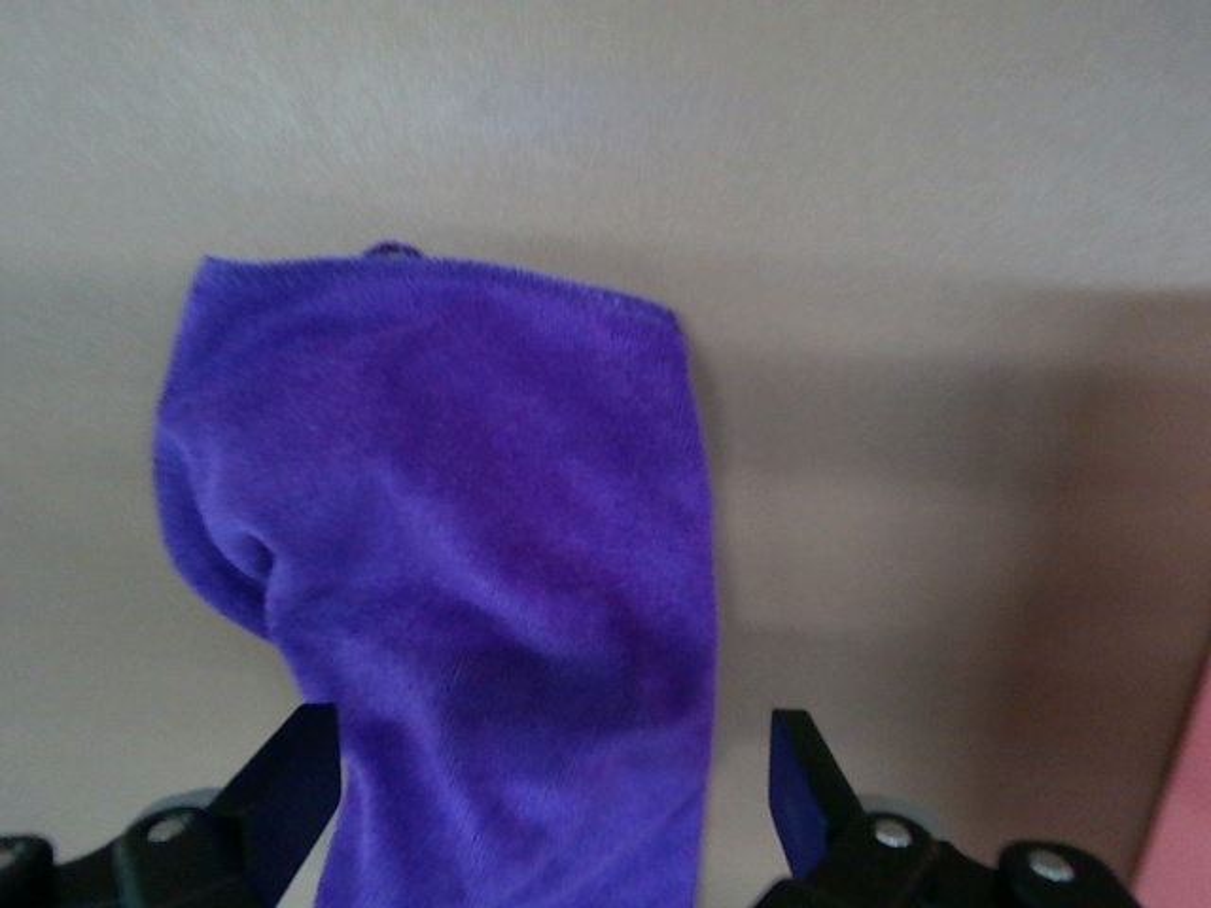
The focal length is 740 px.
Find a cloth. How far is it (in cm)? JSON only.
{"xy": [475, 568], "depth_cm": 18.2}
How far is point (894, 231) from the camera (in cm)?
17.8
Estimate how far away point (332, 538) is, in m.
0.18
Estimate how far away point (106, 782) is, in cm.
23.8
